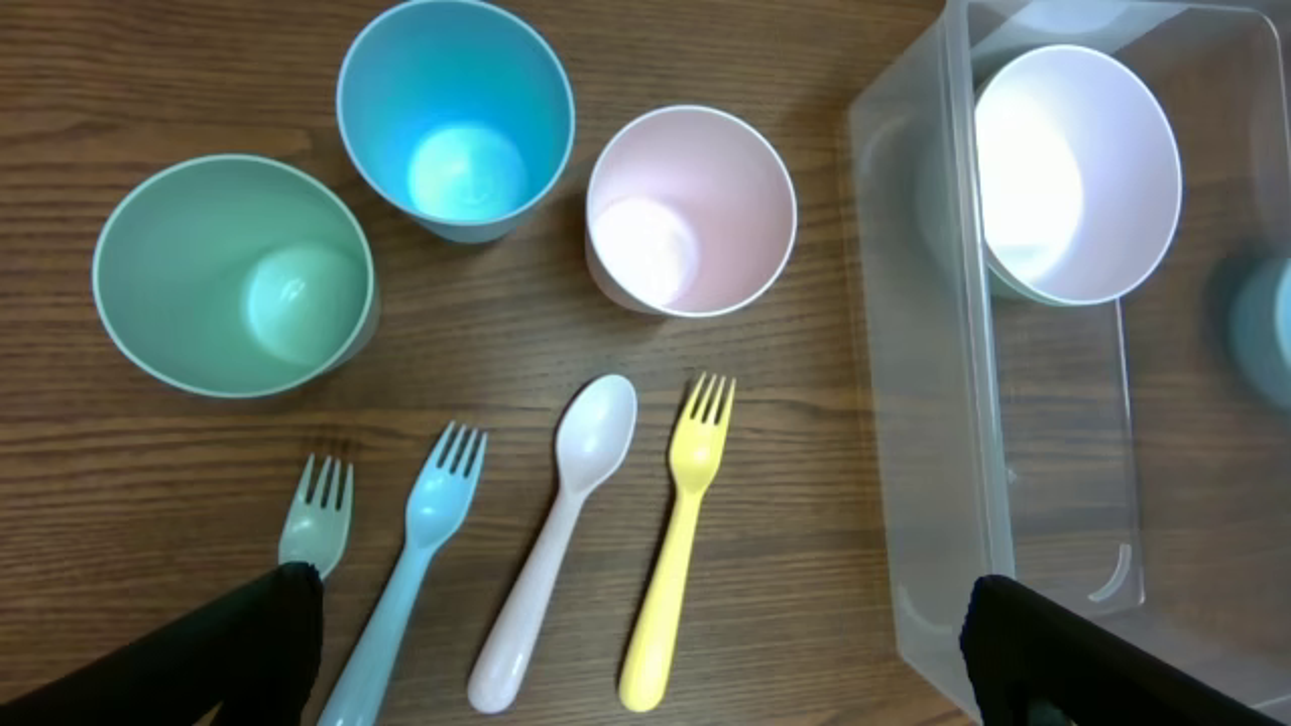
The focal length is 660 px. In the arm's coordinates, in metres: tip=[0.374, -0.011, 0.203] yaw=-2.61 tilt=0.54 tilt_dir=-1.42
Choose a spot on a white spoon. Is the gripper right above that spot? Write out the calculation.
White spoon: at (594, 436)
Going straight down, the gripper lands at: (544, 454)
Offset right in the image ≈ 0.021 m
Offset up in the image ≈ 0.008 m
Image right, in the arm's axes = (cos(yaw), sin(yaw)) = (cos(-2.61), sin(-2.61)) = (-0.862, -0.507)
Image up, in the arm's axes = (-sin(yaw), cos(yaw)) = (0.507, -0.862)
Move = offset right · image right + offset up · image up = 0.021 · (-0.862, -0.507) + 0.008 · (0.507, -0.862) = (-0.014, -0.018) m
New position = tip + move = (0.374, -0.011) + (-0.014, -0.018) = (0.360, -0.029) m
Distance to move = √((-0.014)² + (-0.018)²) = 0.023 m
Lined up (within 0.02 m)? 0.023 ≥ 0.02, so no
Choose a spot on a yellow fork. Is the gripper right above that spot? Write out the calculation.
Yellow fork: at (707, 414)
Going straight down, the gripper lands at: (544, 454)
Offset right in the image ≈ 0.077 m
Offset up in the image ≈ 0.019 m
Image right, in the arm's axes = (cos(yaw), sin(yaw)) = (cos(-2.61), sin(-2.61)) = (-0.862, -0.507)
Image up, in the arm's axes = (-sin(yaw), cos(yaw)) = (0.507, -0.862)
Move = offset right · image right + offset up · image up = 0.077 · (-0.862, -0.507) + 0.019 · (0.507, -0.862) = (-0.057, -0.055) m
New position = tip + move = (0.374, -0.011) + (-0.057, -0.055) = (0.317, -0.066) m
Distance to move = √((-0.057)² + (-0.055)²) = 0.079 m
Lined up (within 0.02 m)? 0.079 ≥ 0.02, so no
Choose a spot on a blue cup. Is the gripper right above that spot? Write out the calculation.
Blue cup: at (454, 97)
Going straight down, the gripper lands at: (544, 454)
Offset right in the image ≈ -0.042 m
Offset up in the image ≈ 0.150 m
Image right, in the arm's axes = (cos(yaw), sin(yaw)) = (cos(-2.61), sin(-2.61)) = (-0.862, -0.507)
Image up, in the arm's axes = (-sin(yaw), cos(yaw)) = (0.507, -0.862)
Move = offset right · image right + offset up · image up = -0.042 · (-0.862, -0.507) + 0.150 · (0.507, -0.862) = (0.112, -0.108) m
New position = tip + move = (0.374, -0.011) + (0.112, -0.108) = (0.486, -0.119) m
Distance to move = √(0.112² + (-0.108)²) = 0.156 m
Lined up (within 0.02 m)? 0.156 ≥ 0.02, so no
